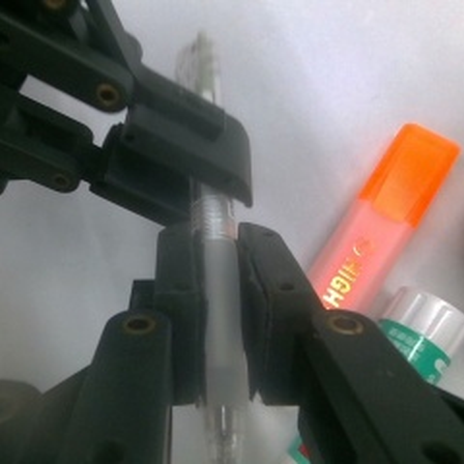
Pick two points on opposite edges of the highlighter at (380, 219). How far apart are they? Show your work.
Actual span ≈ 2.3 cm
Endpoints: (354, 203), (410, 237)
Apparent span = sqrt((410 - 354)^2 + (237 - 203)^2) = 66 px
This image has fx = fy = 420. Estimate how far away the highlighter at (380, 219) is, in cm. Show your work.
Depth = focal length * actual span / apparent span = 420 * 2.3 / 66 = 14.6 cm
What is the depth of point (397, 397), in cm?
5.3
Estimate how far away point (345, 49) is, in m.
0.193
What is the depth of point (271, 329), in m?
0.072
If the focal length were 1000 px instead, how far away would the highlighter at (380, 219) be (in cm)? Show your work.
Depth = focal length * actual span / apparent span = 1000 * 2.3 / 66 = 34.8 cm
